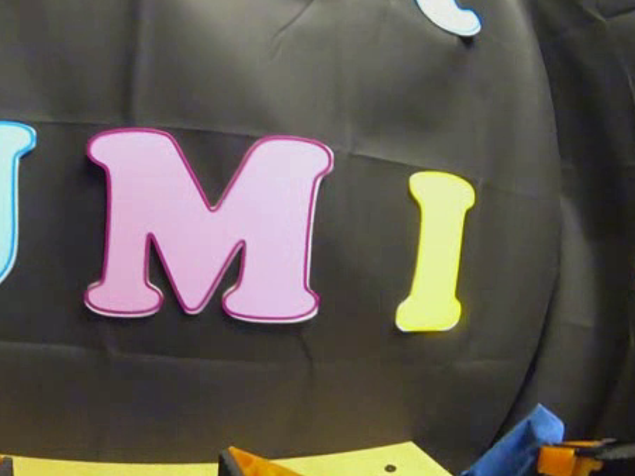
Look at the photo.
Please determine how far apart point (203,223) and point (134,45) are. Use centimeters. The actual distance between point (203,223) and point (134,45) is close to 33.0 cm.
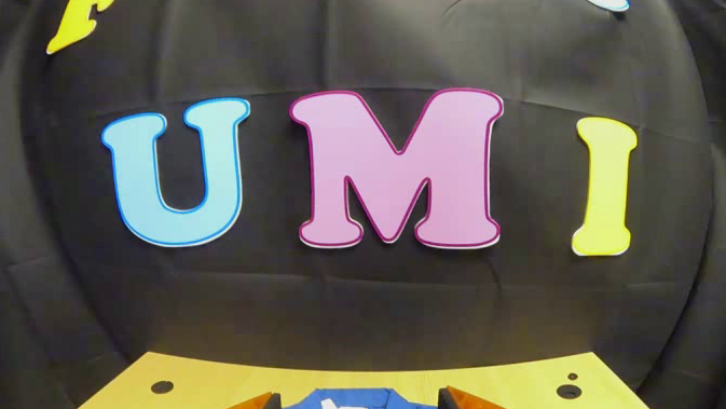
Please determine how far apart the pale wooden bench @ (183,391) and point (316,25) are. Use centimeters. The actual distance between the pale wooden bench @ (183,391) and point (316,25) is close to 87.3 cm.
